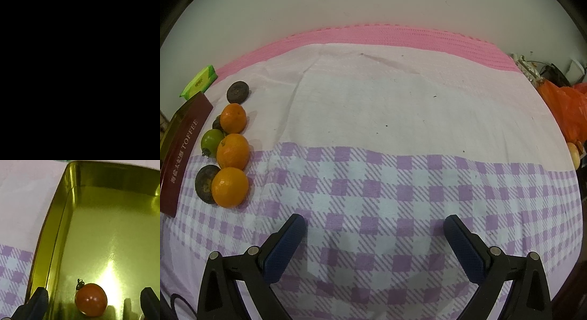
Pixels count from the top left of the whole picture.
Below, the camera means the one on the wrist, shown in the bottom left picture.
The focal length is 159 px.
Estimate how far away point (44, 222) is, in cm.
13.4
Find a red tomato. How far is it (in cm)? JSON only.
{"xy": [90, 300], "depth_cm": 12.8}
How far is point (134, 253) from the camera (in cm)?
17.5
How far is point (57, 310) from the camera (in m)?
0.15
